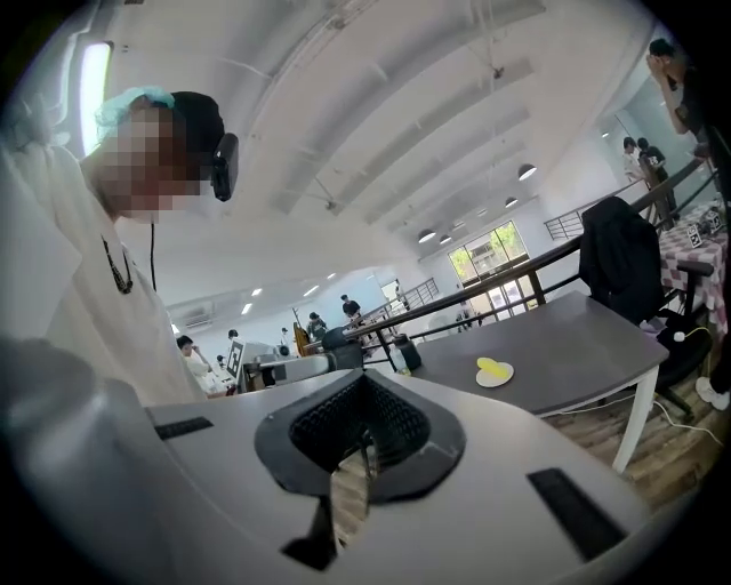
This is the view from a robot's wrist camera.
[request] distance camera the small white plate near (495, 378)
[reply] 0.49 meters.
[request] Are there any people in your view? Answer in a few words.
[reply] Yes, there are several people.
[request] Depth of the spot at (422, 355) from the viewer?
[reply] 0.97 meters.
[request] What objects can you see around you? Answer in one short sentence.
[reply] I can see a grey table, a white plate with a yellow item on it, a black chair and a dark railing.
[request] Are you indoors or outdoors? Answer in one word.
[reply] Indoors
